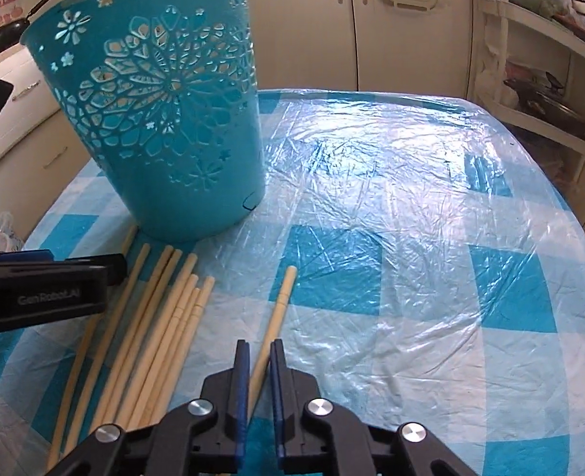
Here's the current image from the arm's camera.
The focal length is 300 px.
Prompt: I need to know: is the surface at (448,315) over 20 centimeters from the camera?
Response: No.

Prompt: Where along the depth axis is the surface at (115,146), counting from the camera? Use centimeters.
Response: 12.1

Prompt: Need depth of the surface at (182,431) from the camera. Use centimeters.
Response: 5.9

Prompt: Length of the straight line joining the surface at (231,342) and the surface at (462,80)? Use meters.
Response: 1.007

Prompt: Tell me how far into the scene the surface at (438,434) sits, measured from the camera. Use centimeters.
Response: 8.9

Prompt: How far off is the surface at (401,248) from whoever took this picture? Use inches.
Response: 6.3

